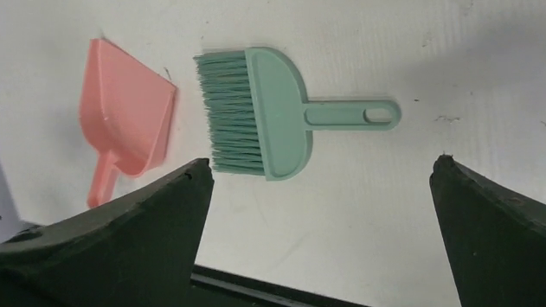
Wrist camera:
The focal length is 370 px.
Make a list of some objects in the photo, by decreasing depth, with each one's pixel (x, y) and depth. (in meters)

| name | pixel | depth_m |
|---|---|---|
| pink dustpan | [126, 107] | 0.455 |
| green brush | [262, 120] | 0.339 |

